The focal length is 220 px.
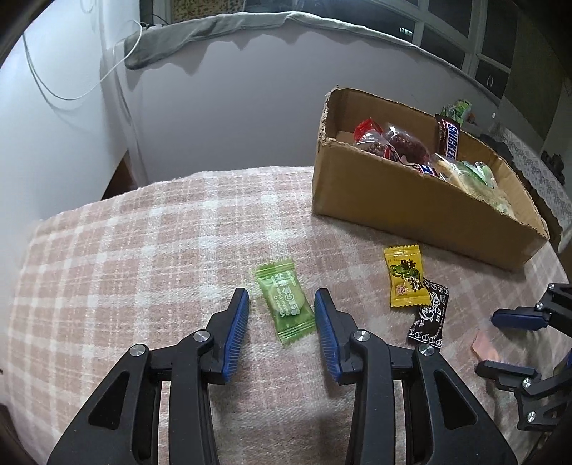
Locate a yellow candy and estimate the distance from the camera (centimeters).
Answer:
(404, 275), 12.9 centimeters

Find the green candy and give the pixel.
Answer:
(286, 300)

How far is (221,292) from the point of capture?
5.02 inches

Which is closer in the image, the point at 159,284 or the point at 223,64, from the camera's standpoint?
the point at 159,284

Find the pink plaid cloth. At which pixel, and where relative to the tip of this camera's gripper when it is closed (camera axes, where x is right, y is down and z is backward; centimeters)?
(143, 251), offset (-10.2, -2.5, -1.0)

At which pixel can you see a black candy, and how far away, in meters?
[429, 316], 0.110 meters

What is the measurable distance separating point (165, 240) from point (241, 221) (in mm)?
59

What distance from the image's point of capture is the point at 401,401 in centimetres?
8.8

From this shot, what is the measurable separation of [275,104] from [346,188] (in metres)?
0.504

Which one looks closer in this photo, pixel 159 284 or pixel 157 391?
pixel 157 391

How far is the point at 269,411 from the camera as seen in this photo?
3.44 inches

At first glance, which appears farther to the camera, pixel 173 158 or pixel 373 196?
pixel 173 158

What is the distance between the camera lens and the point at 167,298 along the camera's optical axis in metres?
0.122

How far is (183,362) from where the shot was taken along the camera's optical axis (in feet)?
0.201

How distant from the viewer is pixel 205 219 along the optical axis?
16.0cm

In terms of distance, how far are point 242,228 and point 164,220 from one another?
0.065 metres

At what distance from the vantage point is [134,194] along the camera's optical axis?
0.171m

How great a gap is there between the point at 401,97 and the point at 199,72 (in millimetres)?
617

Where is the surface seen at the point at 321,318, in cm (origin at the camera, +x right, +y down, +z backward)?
(1.9, 3.9, -10.0)

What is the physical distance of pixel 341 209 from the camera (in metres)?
0.155

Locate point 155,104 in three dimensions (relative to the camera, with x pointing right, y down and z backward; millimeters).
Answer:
(-328, -348, -426)
